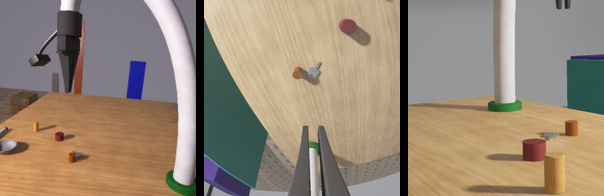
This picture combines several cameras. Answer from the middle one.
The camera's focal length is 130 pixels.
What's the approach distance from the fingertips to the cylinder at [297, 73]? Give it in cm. 19.9 centimeters.
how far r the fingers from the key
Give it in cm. 22.3 centimeters.
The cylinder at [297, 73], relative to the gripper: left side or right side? Left.
